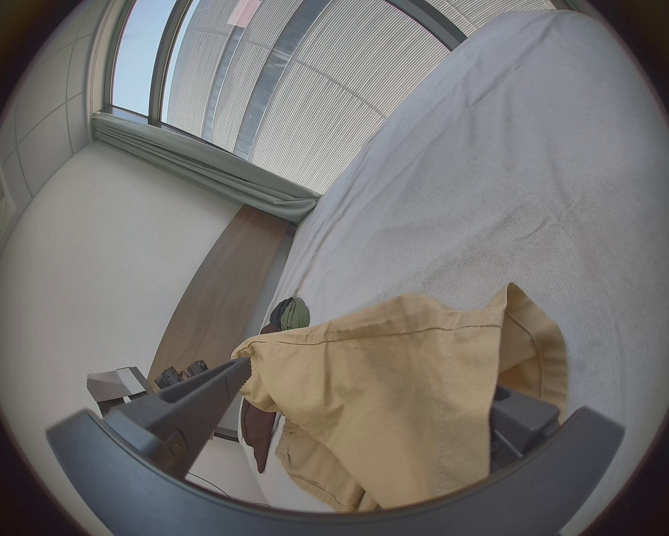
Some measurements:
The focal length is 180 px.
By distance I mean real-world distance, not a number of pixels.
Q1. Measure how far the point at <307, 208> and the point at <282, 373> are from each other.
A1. 115.0cm

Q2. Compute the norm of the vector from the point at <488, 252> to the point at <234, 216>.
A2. 140.9cm

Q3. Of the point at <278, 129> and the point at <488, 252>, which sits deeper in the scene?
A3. the point at <278, 129>

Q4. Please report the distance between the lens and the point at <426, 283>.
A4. 19.6cm

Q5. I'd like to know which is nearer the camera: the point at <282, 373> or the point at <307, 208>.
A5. the point at <282, 373>

